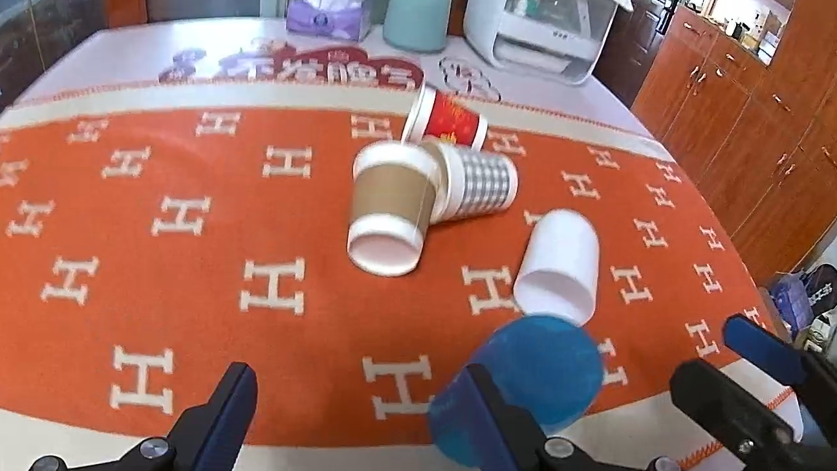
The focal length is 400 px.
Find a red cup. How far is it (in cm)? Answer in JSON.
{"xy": [435, 116], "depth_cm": 37.7}
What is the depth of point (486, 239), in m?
0.35
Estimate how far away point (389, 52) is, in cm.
61.1
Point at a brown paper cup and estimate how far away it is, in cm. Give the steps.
Location: (396, 177)
Endpoints: (388, 275), (399, 142)
Size in pixels = √((399 − 388)² + (275 − 142)²) = 133 px
Real size ≈ 10.5 cm
Depth = focal length × real size / size in pixels = 400 × 10.5 / 133 = 31.6 cm
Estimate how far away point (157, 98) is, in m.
0.44
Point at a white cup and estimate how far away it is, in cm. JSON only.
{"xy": [557, 277], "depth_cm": 26.7}
